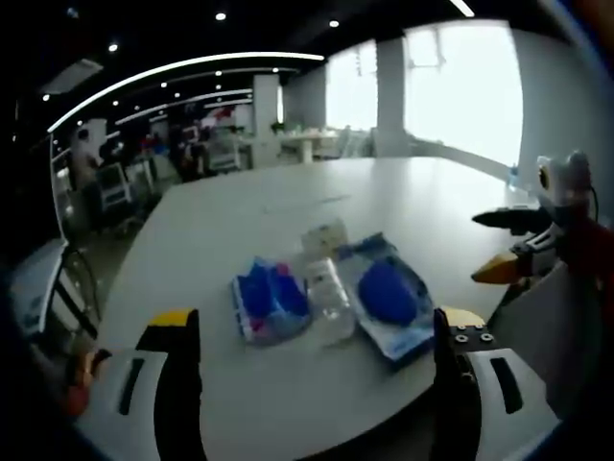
Query: Pixel column 273, row 69 or pixel column 436, row 292: which one is farther away from the camera?
Result: The farther one is pixel column 273, row 69.
Query: How far apart, point to point, are pixel column 363, row 64 and pixel column 436, row 292 in metres? A rough figure will do.
Result: roughly 4.1m
Query: Tell me which of pixel column 450, row 161 and pixel column 204, row 153 sits nearer to the lens.
Result: Pixel column 450, row 161, I think.
Query: Which lies at a shorter distance from the camera: pixel column 363, row 64 or pixel column 294, row 327?
Result: Pixel column 294, row 327 is nearer the lens.
Query: Not the pixel distance, the real one: how far is pixel column 450, row 161 from pixel column 342, row 399 in metres? A rough figure will do.
Result: Close to 2.2m.
Query: How far are pixel column 273, row 69 and pixel column 204, row 153 from each other in metres? A rough figure will do.
Result: About 3.5m.
